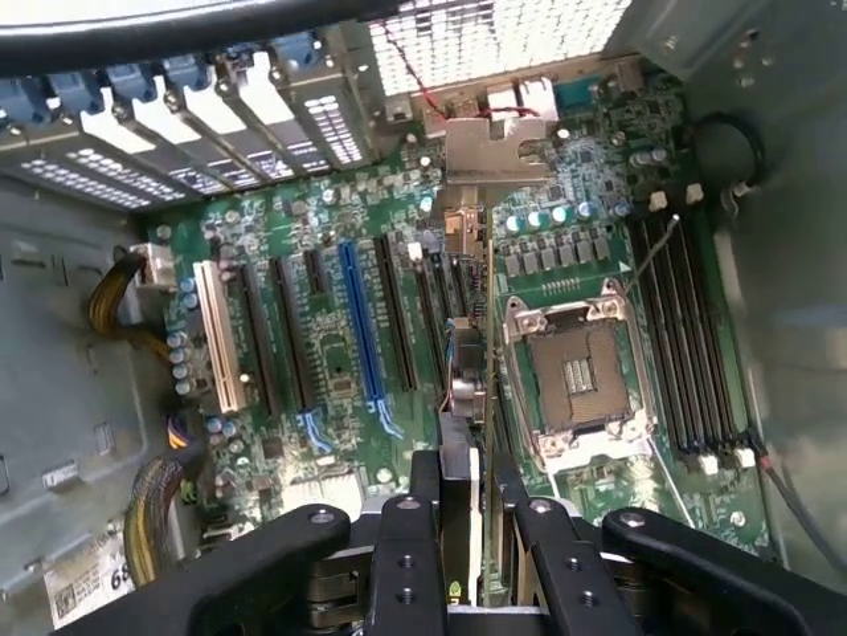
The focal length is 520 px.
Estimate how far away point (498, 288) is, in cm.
30.1
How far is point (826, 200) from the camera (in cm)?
21.4
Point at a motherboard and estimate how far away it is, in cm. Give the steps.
Position in the image: (322, 305)
Edge pixels: (181, 408), (726, 310)
Span in the image = sqrt((726 - 181)**2 + (408 - 310)**2) = 554 px
Physical span ~ 32.0 cm
Depth = focal length * physical span / span in the image = 520 * 32.0 / 554 = 30.0 cm
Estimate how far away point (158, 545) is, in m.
0.225
